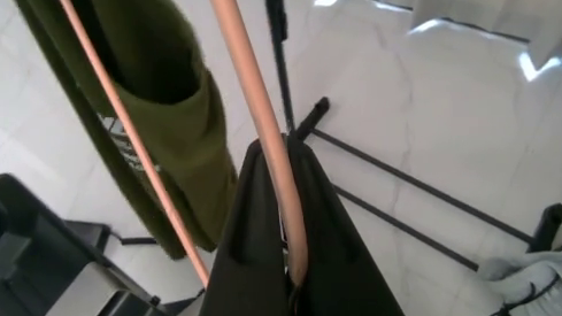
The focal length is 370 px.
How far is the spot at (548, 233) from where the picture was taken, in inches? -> approximately 39.9 in
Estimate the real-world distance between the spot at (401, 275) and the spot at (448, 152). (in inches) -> approximately 16.5 in
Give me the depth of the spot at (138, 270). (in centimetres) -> approximately 110.1 cm
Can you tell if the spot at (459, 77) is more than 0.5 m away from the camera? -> yep
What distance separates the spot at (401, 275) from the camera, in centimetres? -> approximately 102.9 cm
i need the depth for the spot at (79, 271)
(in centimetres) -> approximately 39.2 cm
